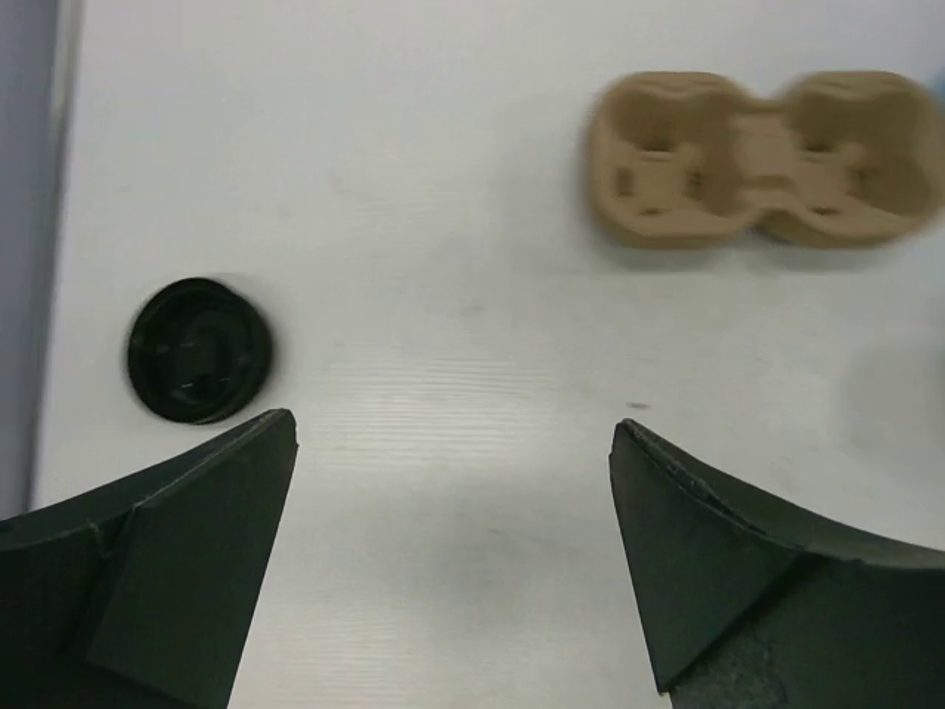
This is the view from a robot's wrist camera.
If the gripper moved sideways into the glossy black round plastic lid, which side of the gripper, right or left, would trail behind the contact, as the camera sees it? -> Right.
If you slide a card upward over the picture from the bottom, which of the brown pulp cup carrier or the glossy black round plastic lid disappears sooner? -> The glossy black round plastic lid.
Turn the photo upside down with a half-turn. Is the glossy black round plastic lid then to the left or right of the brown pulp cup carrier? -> Right.
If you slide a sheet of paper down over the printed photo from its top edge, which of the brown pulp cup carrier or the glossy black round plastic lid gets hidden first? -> The brown pulp cup carrier.
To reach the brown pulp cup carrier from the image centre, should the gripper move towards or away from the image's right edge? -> Towards.
